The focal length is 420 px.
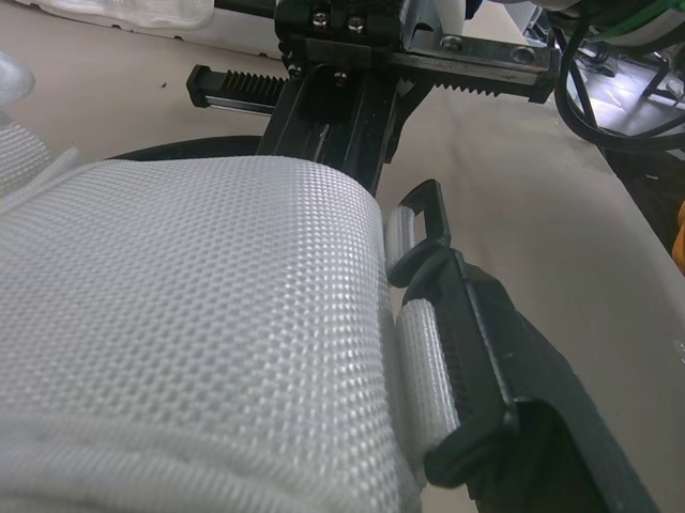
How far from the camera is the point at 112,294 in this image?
62 millimetres

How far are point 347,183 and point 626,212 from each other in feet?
0.790

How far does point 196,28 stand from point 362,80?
0.198m

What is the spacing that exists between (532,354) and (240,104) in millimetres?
145

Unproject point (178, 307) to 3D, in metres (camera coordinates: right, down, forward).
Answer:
(-0.024, 0.008, 0.060)

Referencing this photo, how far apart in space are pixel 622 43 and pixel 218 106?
0.214 m

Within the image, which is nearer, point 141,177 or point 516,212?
point 141,177

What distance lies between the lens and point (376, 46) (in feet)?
0.394

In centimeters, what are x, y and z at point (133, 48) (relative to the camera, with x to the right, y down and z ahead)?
(-14.0, -13.5, 27.5)

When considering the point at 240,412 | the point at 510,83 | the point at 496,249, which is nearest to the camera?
the point at 240,412

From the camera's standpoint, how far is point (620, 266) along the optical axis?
216mm

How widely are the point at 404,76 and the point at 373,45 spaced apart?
0.019 meters

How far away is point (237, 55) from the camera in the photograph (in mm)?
298

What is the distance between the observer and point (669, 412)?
0.513 feet

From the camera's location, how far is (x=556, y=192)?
0.260 m

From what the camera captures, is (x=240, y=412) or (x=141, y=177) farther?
(x=141, y=177)

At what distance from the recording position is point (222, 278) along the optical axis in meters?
0.061

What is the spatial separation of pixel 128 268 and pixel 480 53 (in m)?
0.119

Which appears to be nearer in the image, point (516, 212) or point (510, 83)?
point (510, 83)

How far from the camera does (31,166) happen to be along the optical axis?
0.282 feet

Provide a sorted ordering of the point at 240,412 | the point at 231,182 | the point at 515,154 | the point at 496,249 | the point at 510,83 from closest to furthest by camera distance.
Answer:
the point at 240,412 < the point at 231,182 < the point at 510,83 < the point at 496,249 < the point at 515,154

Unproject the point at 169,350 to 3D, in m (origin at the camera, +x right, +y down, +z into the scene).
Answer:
(-0.025, 0.013, 0.058)

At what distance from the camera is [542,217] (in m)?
0.235
